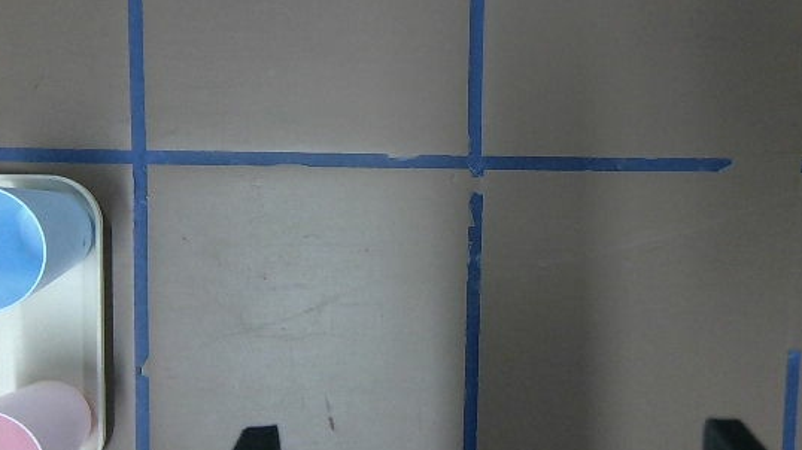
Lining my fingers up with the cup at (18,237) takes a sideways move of 31 cm to the left.
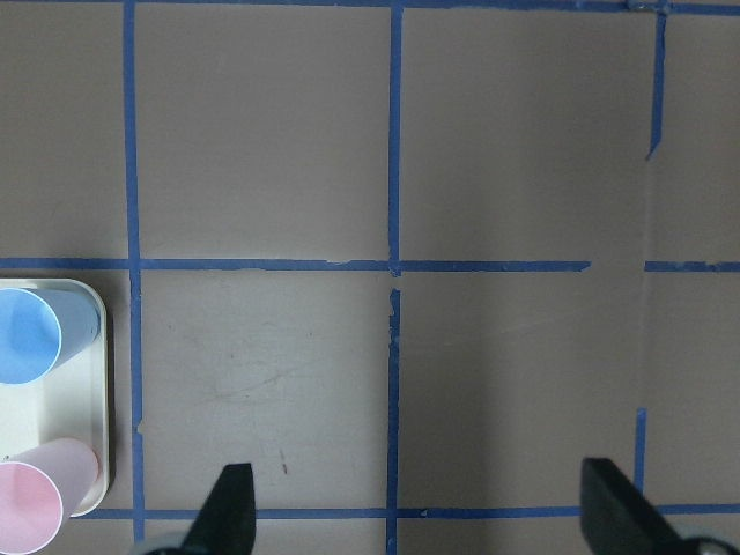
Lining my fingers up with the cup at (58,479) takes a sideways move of 27 cm to the left.
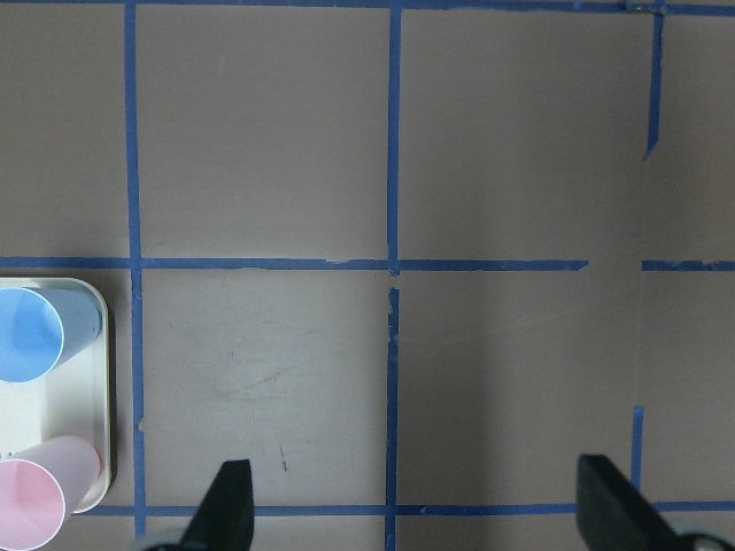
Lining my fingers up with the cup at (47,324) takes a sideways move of 31 cm to the left.
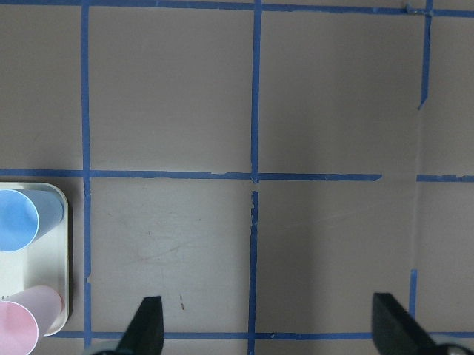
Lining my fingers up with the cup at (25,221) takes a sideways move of 31 cm to the left.
